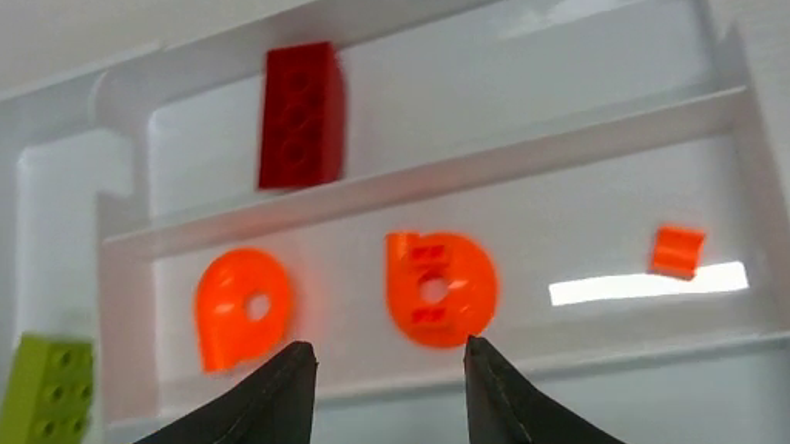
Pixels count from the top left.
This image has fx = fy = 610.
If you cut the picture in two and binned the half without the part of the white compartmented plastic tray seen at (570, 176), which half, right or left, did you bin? left
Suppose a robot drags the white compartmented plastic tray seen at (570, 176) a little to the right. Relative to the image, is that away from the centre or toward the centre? away from the centre
